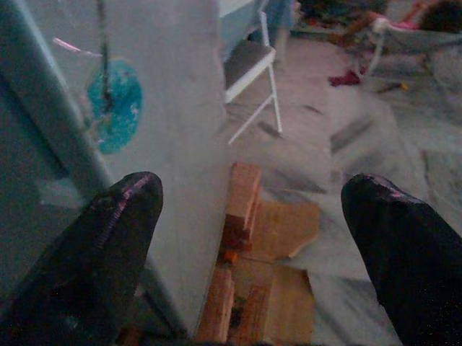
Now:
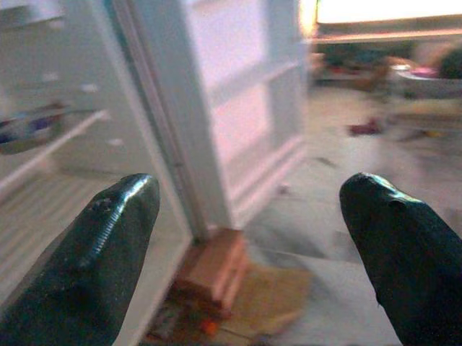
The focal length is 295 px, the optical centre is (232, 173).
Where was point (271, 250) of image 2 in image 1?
[277, 188]
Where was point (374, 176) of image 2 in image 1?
on the gripper
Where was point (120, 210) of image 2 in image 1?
on the gripper
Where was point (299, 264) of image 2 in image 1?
[304, 198]
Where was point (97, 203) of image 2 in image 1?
on the gripper
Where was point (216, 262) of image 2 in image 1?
[241, 195]
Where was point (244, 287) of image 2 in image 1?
[257, 220]
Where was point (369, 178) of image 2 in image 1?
on the gripper
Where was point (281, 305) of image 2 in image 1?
[295, 233]
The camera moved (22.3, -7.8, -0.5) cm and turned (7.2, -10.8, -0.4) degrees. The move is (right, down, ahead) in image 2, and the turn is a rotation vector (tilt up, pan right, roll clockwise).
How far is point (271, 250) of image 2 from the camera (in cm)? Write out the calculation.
Match in image 1: (277, 188)
Lens distortion: small
With the camera's turn undone = (277, 188) rotated by (-7.2, 10.8, 0.4) degrees = (337, 228)
Parallax in x = 337 − 271 = 66 px
Pixels from centre = 337 − 232 = 105 px
Depth = (focal length × move right − pixels from centre × move ahead) ÷ parallax = (295 × 22.3 − 105 × (-0.5)) ÷ 66 = (6578.5 − (-52.5)) ÷ 66 = 6631 ÷ 66 = 100.5 cm
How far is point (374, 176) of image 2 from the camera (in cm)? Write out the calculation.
Match in image 1: it moves with the camera, so can't triangulate
Estimated depth ≈ 9.6 cm
